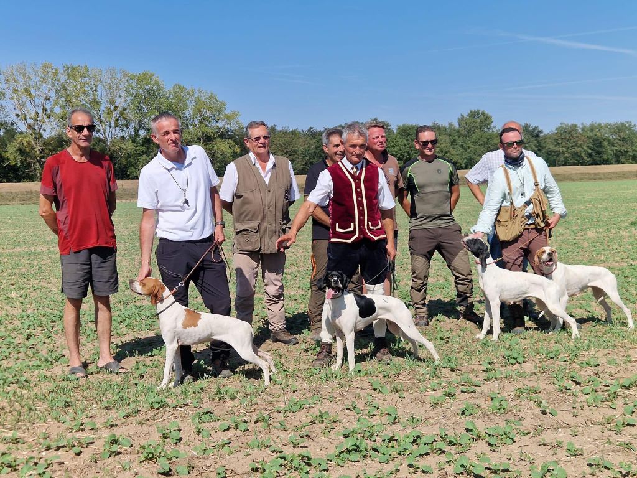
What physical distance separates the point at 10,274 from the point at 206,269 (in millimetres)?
10033

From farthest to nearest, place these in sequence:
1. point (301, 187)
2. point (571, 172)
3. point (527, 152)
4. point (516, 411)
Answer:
point (571, 172), point (301, 187), point (527, 152), point (516, 411)

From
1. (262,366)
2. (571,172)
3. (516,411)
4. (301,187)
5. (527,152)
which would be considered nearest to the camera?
(516,411)

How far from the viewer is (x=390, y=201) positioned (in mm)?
6023

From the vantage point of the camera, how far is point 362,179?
5.61 m

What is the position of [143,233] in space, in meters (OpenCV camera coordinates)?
(-1.77, -0.06, 5.52)

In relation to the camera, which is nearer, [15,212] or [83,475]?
[83,475]

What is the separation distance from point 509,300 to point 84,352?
5351 mm

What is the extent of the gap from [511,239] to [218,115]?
245 feet

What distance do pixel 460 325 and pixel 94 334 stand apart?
202 inches

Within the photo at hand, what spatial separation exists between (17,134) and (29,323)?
237ft

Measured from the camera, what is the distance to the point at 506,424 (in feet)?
14.3

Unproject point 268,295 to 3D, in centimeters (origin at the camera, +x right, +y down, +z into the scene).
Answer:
(-66, 74, 719)

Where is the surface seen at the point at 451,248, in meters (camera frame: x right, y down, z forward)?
(1.87, 0.14, 7.70)

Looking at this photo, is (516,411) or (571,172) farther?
(571,172)

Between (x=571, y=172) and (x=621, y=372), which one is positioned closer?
(x=621, y=372)

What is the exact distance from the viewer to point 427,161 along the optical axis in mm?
7684

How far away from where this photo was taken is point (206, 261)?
577cm

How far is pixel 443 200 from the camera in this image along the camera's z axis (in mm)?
7668

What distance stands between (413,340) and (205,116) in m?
75.9

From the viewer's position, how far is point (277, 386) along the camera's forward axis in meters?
5.47

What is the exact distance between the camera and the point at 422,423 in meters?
4.48

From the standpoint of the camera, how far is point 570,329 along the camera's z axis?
6.64 meters
